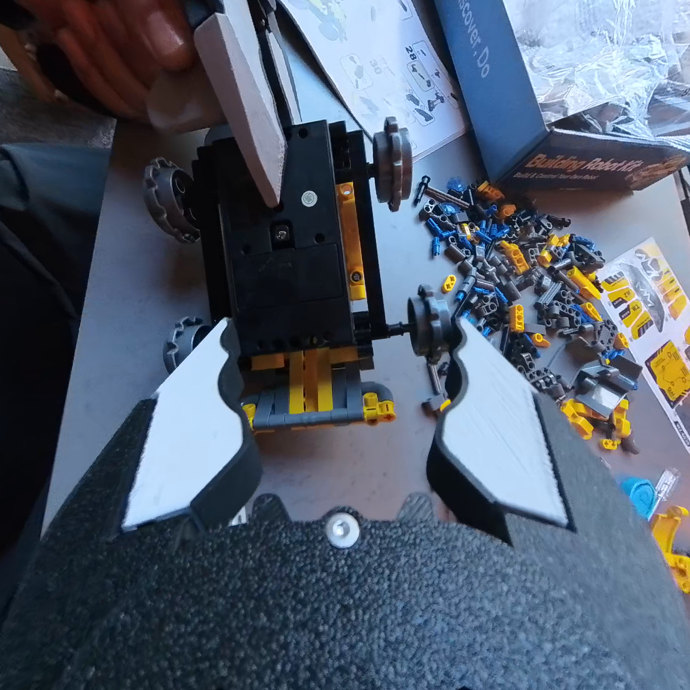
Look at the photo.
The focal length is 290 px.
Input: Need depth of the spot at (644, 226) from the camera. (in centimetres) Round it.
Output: Maybe 32 cm.
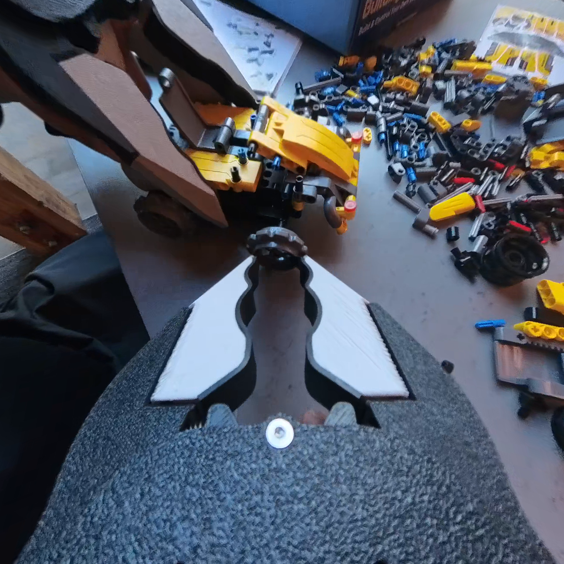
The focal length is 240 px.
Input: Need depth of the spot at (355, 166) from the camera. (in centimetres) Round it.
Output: Maybe 17 cm.
